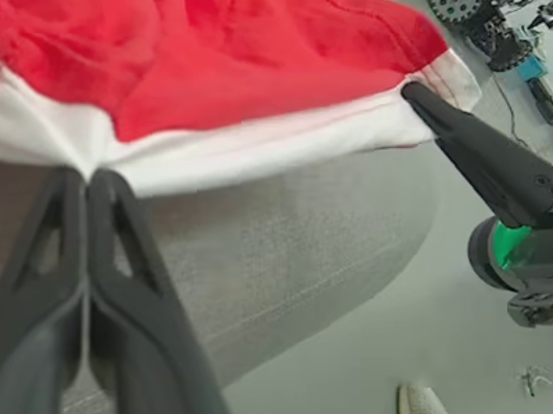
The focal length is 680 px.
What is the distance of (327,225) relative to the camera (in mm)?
438

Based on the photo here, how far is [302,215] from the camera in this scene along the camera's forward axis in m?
0.410

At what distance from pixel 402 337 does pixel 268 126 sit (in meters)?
1.204

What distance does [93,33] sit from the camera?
189mm

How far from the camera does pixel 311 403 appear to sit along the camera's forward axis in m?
1.027

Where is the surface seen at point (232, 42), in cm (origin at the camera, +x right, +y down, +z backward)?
(-1.7, -6.6, -27.6)

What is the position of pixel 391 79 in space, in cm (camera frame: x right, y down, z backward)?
(4.8, -5.6, -32.1)

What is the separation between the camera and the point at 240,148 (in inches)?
8.61

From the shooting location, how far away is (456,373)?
151.7cm

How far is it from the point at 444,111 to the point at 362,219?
168 millimetres

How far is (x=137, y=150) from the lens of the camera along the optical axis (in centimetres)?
18.1

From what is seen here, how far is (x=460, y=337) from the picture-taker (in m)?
1.632

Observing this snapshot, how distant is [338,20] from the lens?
0.325 meters

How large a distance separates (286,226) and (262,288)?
0.046m

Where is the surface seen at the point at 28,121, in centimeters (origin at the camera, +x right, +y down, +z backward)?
(-5.7, -2.0, -15.1)
